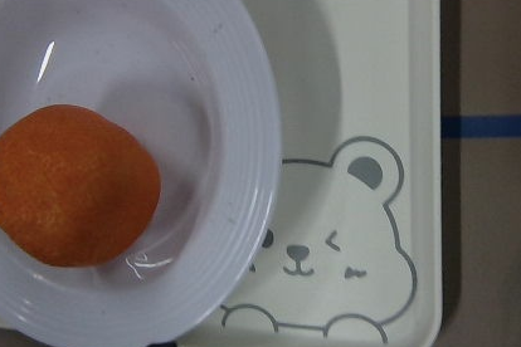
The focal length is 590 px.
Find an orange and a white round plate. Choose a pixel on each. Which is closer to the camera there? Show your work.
Orange: pixel (72, 182), depth ≈ 24.8 cm
White round plate: pixel (83, 4), depth ≈ 29.2 cm
Comparison: 24.8 < 29.2
Answer: orange
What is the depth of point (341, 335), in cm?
28.7
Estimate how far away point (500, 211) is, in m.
0.26
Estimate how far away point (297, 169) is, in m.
0.28
